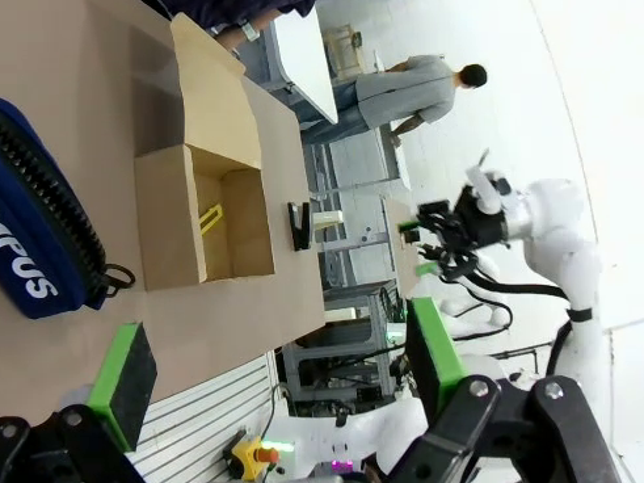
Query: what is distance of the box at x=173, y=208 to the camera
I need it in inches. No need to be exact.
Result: 23in
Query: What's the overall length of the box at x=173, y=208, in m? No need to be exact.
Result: 0.41m
